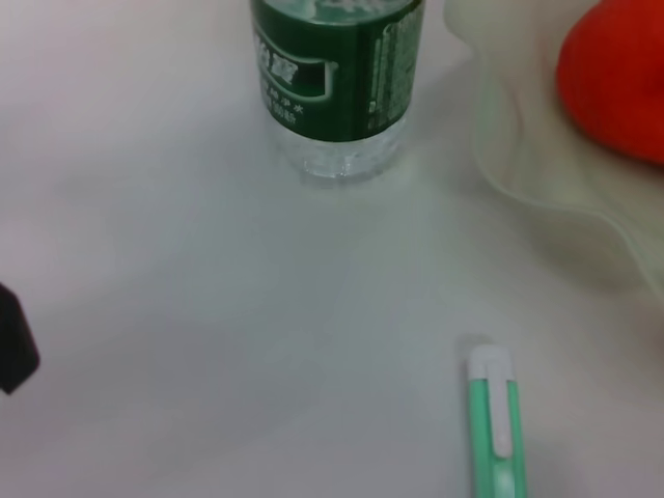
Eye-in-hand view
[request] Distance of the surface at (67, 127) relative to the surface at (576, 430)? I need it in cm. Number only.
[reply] 23.2
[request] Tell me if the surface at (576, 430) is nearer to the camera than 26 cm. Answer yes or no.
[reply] yes
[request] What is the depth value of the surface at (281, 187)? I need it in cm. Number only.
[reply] 25.7
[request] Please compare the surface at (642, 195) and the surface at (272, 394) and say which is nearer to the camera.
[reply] surface at (272, 394)
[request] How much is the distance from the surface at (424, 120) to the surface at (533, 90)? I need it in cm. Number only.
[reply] 4.9
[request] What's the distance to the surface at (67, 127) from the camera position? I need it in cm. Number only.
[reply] 27.0
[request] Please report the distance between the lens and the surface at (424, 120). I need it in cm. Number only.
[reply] 27.6
